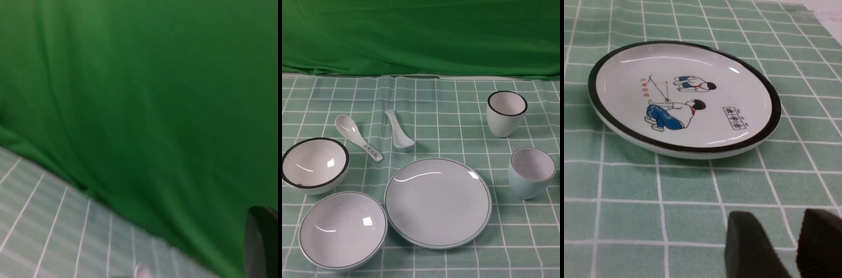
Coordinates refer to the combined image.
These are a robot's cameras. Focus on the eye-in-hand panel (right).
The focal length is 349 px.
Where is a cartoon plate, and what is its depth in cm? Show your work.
Pixel: (683, 97)
Endpoints: (588, 86), (780, 114)
Span in pixels = √((780 − 588)² + (114 − 86)²) = 194 px
Actual span ≈ 18.8 cm
Distance = focal length × actual span ÷ span in pixels = 349 × 18.8 ÷ 194 = 33.8 cm
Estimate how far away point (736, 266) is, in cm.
8.0
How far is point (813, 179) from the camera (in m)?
0.313
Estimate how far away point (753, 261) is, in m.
0.081
